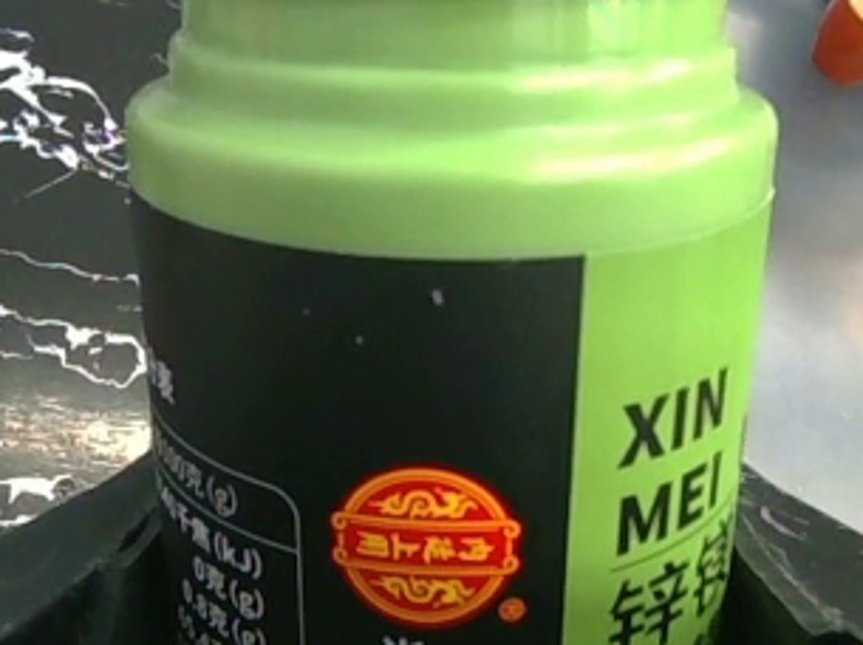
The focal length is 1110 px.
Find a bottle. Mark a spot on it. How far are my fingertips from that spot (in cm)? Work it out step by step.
Where the fingertips would meet: pixel (445, 422), depth ≈ 14.9 cm
Bottle: pixel (451, 154), depth ≈ 6.5 cm
Forward = object depth - fingertip depth = 6.5 - 14.9 = -8.4 cm
Right of the fingertips ≈ 0.1 cm
Down from the fingertips ≈ -2.7 cm
Straight-line distance = sqrt(forward^2 + right^2 + down^2) = sqrt((-8.4)^2 + 0.1^2 + (-2.7)^2) = 8.8 cm
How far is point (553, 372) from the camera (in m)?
0.069
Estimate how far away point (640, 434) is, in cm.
7.4
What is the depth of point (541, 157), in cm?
6.6
